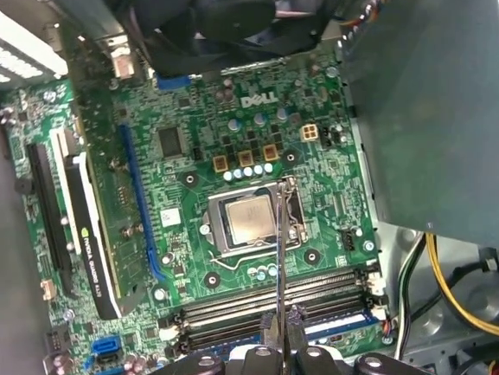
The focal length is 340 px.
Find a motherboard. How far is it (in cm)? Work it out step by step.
Pixel: (152, 180)
Opposite edges: (28, 222), (360, 168)
Span in pixels = √((360 − 28)² + (222 − 168)²) = 336 px
Physical span ≈ 24.5 cm
Distance from the camera = focal length × physical span ÷ span in pixels = 340 × 24.5 ÷ 336 = 24.8 cm
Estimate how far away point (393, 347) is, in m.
0.26
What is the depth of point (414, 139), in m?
0.19
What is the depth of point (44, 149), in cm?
24.1
